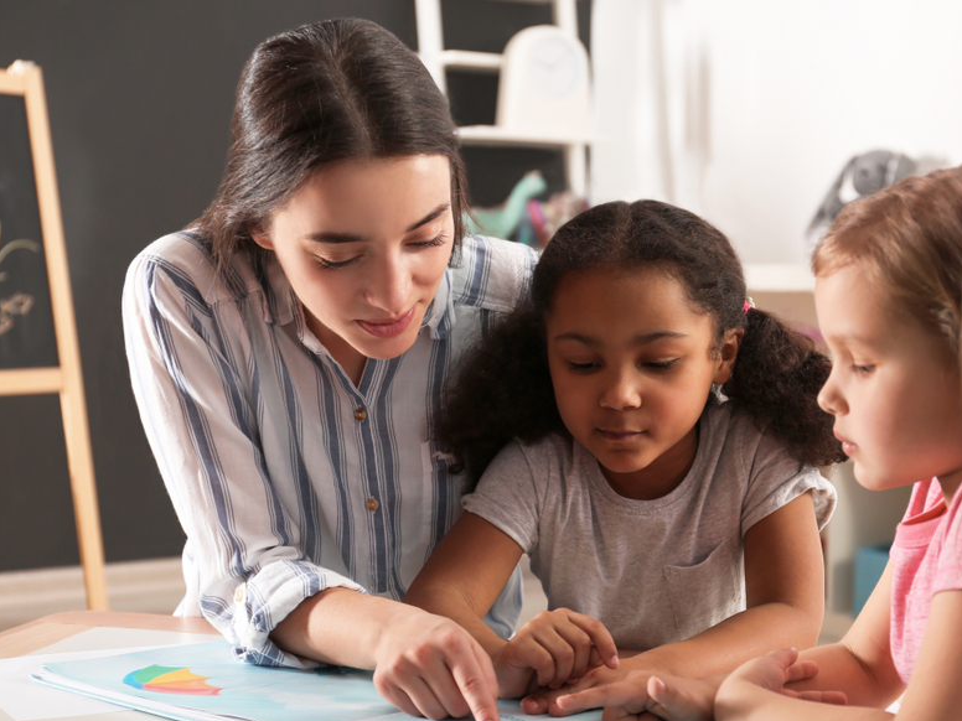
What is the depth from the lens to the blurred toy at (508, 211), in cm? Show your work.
Opposite edges: (470, 230), (546, 182)
Real size across the view ≈ 28.6 cm
Size in the image = √((546 - 470)² + (230 - 182)²) = 90 px
Focal length ≈ 1030 px
Depth = focal length × real size / size in the image = 1030 × 28.6 / 90 = 327.3 cm
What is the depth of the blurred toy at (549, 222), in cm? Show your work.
Opposite edges: (515, 240), (570, 192)
Real size across the view ≈ 23.4 cm
Size in the image = √((570 - 515)² + (240 - 192)²) = 73 px
Depth = focal length × real size / size in the image = 1030 × 23.4 / 73 = 330.2 cm
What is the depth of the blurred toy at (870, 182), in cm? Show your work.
Opposite edges: (807, 249), (947, 160)
Real size across the view ≈ 42.1 cm
Size in the image = √((947 - 807)² + (249 - 160)²) = 166 px
Depth = focal length × real size / size in the image = 1030 × 42.1 / 166 = 261.2 cm
